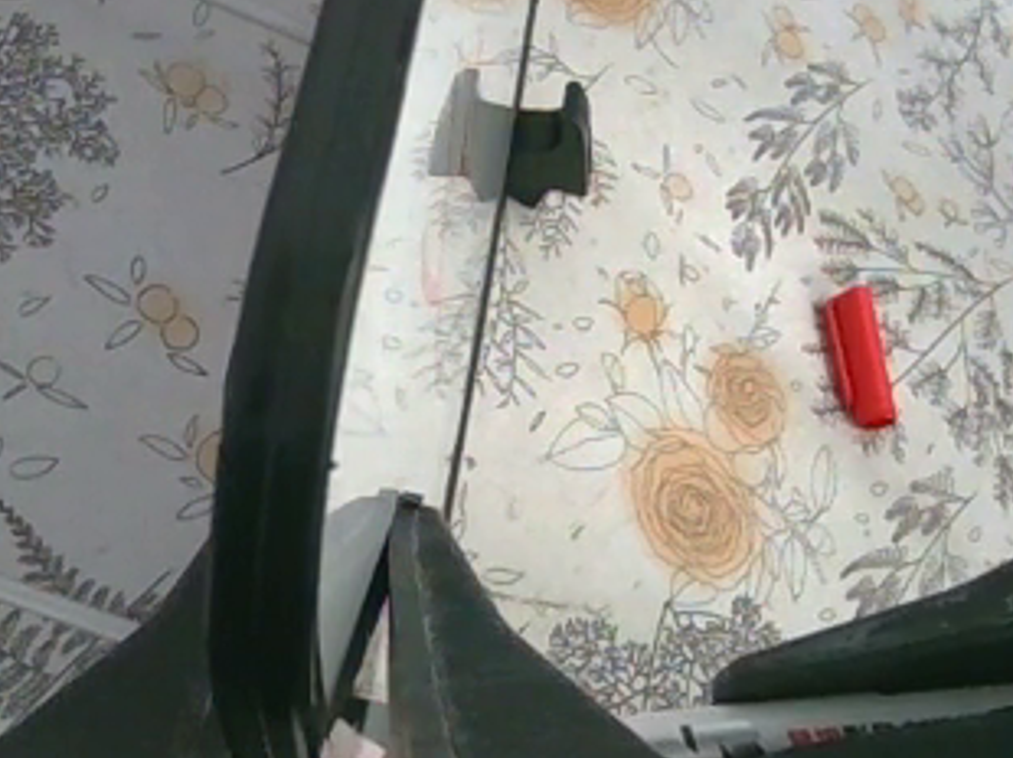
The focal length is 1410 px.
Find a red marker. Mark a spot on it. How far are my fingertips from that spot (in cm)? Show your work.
Where the fingertips would meet: at (335, 533), depth ≈ 14.9 cm
Red marker: at (854, 338), depth ≈ 39.7 cm
Ahead = object depth − fingertip depth = 39.7 − 14.9 = 24.8 cm
Right of the fingertips ≈ 14.3 cm
Down from the fingertips ≈ -2.4 cm
Total distance = √(ahead² + right² + down²) = √(24.8² + 14.3² + (-2.4)²) = 28.7 cm
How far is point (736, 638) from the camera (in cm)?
34.3
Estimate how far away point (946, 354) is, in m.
0.426
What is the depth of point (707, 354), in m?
0.378
